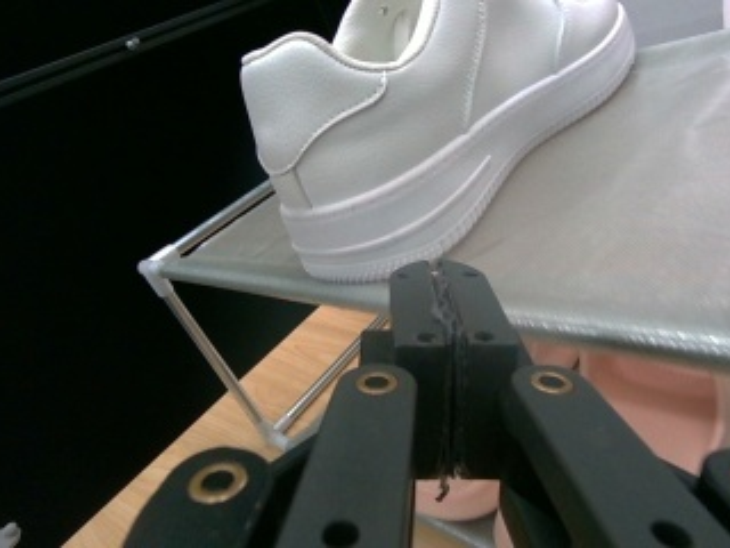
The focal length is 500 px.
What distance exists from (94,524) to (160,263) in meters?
0.266

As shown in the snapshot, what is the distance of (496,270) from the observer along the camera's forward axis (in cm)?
18.0

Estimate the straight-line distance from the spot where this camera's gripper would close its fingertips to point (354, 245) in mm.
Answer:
86

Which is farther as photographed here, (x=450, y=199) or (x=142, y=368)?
(x=142, y=368)

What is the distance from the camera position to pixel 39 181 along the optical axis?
3.298ft

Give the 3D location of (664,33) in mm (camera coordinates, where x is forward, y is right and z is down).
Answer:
(1317, 831, -667)

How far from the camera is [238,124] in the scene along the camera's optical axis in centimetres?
124.8

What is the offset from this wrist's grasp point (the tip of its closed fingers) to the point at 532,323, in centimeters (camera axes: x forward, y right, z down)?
(2.9, 3.4, 0.8)

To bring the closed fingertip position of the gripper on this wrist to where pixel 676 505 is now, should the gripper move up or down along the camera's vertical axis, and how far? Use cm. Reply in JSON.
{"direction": "down", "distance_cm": 1.7}

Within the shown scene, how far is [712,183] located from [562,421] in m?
0.154

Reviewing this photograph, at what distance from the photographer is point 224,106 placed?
4.002ft

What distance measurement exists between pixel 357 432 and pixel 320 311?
0.534 m

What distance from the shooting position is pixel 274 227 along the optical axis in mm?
329

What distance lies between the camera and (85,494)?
3.721 ft

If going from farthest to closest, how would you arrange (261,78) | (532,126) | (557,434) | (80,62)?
(80,62) > (532,126) > (261,78) > (557,434)

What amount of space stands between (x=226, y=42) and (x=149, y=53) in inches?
7.53

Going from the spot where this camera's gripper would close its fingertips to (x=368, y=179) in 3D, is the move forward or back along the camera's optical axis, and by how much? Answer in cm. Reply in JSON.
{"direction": "forward", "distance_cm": 7.4}

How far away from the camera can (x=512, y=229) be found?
0.664ft

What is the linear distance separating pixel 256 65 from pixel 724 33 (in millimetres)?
267

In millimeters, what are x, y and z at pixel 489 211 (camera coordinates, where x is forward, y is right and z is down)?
(225, 57, -29)

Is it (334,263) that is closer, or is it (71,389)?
(334,263)

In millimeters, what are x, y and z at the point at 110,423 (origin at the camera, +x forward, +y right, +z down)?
(1148, -573, 338)

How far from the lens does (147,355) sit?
1173 mm

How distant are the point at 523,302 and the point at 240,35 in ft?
4.157

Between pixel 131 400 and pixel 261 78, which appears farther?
pixel 131 400

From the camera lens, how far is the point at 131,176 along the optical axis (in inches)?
43.75

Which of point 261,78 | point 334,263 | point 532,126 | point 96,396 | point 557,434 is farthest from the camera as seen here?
point 96,396
